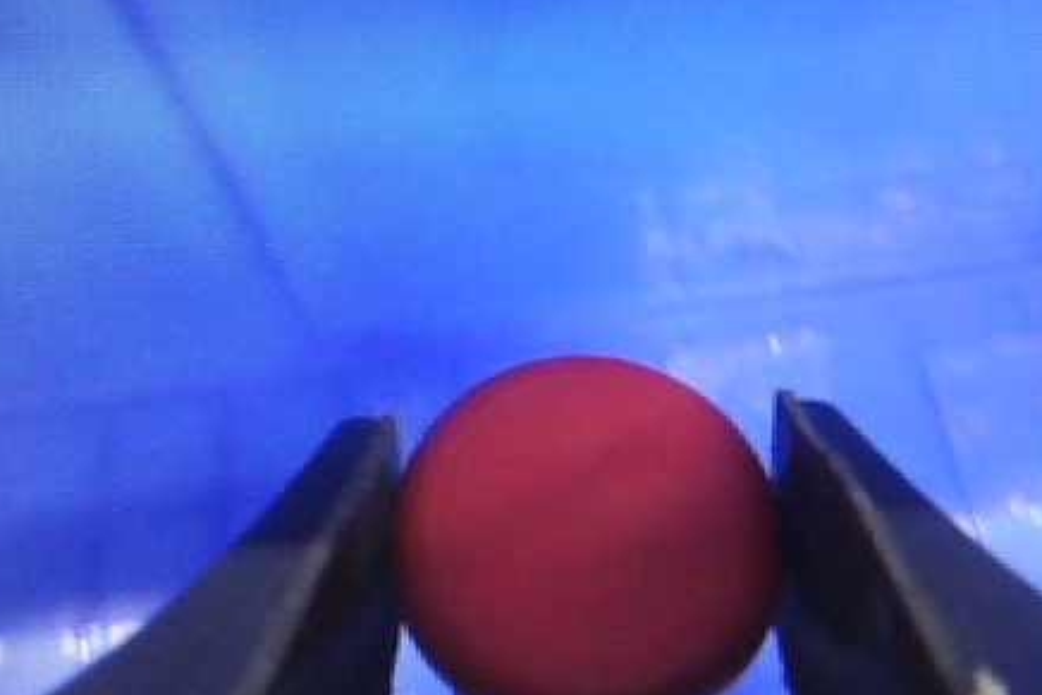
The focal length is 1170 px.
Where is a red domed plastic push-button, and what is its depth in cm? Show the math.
Position in the image: (589, 526)
Opposite edges: (397, 550), (777, 550)
Apparent size = 777 - 397 = 380 px
Real size ≈ 3.2 cm
Depth = focal length * real size / apparent size = 1170 * 3.2 / 380 = 9.9 cm
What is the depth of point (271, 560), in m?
0.09
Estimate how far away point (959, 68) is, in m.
0.17
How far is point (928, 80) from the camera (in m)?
0.18
